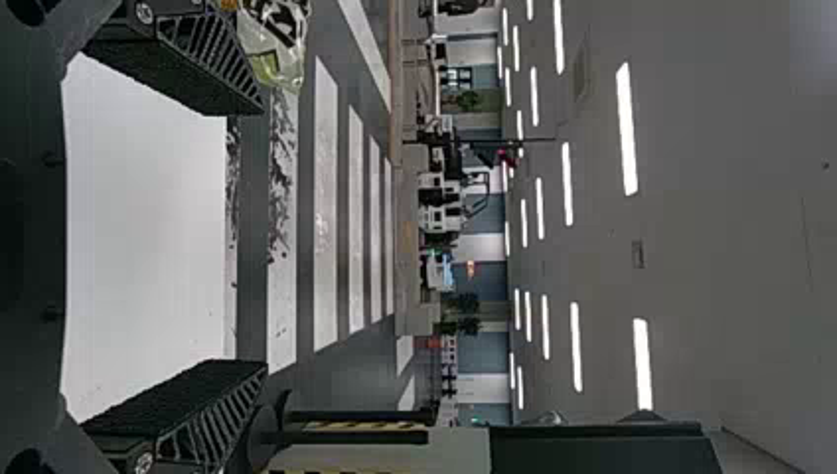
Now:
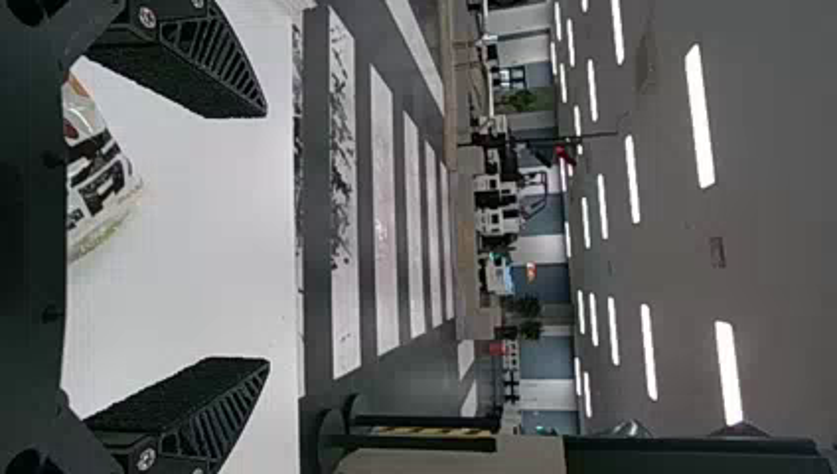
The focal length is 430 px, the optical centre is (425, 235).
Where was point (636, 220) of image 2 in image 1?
[569, 222]
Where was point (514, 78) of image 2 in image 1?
[461, 78]
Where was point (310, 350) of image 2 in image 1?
[243, 346]
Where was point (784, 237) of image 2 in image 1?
[692, 244]
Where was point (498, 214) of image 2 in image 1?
[441, 211]
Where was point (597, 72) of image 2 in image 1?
[539, 79]
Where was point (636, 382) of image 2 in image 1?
[564, 375]
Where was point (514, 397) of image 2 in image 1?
[451, 391]
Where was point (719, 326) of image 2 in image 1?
[636, 323]
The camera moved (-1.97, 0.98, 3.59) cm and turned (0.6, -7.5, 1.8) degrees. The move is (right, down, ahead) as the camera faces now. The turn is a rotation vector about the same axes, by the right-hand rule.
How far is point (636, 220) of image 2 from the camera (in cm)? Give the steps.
Match in image 1: (569, 222)
Lens distortion: small
Corrected for the turn = (569, 222) rotated by (-0.6, 7.5, -1.8) degrees = (634, 220)
Disparity in x = 634 − 636 = -2 px, too small to triangulate
Estimated depth ≈ 602.3 cm
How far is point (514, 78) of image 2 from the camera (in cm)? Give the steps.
Match in image 1: (461, 78)
Lens distortion: small
Corrected for the turn = (461, 78) rotated by (-0.6, 7.5, -1.8) degrees = (513, 78)
Disparity in x = 513 − 514 = -1 px, too small to triangulate
Estimated depth ≈ 1378.5 cm
